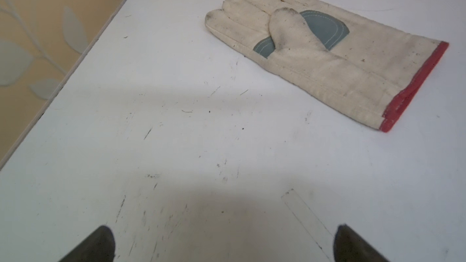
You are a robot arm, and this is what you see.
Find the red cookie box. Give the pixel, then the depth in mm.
Red cookie box not found.

